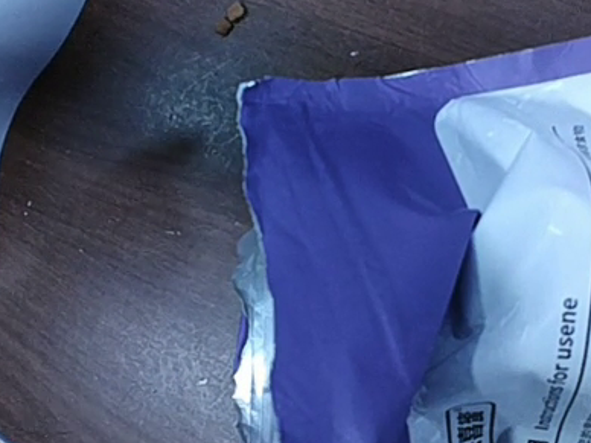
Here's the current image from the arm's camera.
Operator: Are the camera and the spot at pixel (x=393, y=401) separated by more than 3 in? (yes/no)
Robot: no
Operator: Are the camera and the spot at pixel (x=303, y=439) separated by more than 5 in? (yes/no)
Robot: no
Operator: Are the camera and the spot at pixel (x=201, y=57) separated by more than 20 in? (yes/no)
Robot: no
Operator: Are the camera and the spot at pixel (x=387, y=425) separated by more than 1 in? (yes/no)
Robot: yes
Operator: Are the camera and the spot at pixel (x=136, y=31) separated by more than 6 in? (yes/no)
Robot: yes
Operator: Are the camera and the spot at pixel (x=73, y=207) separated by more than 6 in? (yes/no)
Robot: yes
